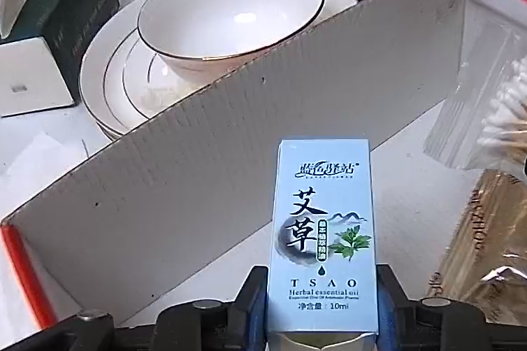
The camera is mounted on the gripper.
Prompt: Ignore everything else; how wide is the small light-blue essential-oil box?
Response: Around 29 mm.

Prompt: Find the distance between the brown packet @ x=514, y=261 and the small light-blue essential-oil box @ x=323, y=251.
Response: Around 114 mm.

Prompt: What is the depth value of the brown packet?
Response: Around 216 mm.

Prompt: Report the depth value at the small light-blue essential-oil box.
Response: Around 142 mm.

